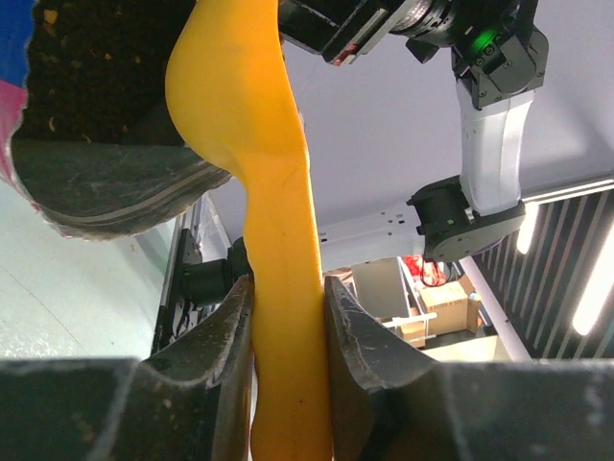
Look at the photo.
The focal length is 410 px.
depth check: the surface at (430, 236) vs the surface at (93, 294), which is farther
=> surface at (430, 236)
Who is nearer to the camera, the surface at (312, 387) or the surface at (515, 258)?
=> surface at (312, 387)
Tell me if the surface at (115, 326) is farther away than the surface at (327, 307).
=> yes
